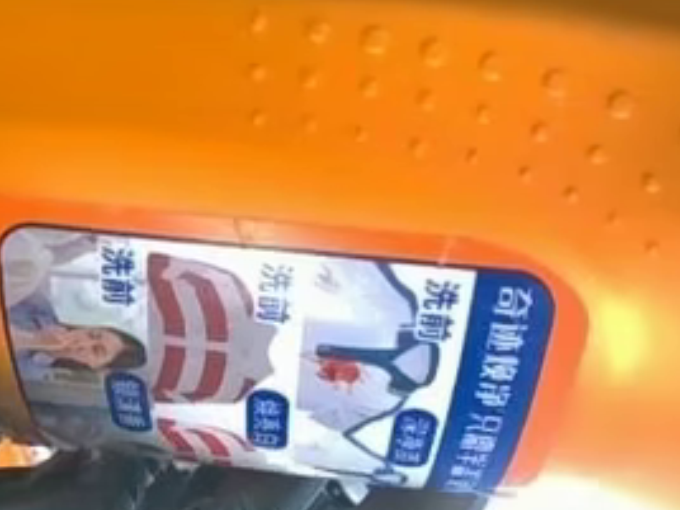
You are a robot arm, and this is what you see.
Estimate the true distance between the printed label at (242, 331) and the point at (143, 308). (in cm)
Just about 1.0 cm.
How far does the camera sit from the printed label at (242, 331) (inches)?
4.3 in or so.
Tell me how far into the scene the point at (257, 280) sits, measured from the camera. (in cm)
Looks like 10.4 cm.
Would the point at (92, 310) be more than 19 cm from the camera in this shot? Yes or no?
No.
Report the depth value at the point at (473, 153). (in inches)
Roughly 3.9 in from the viewpoint.
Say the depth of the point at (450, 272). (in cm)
Estimated at 10.3 cm.
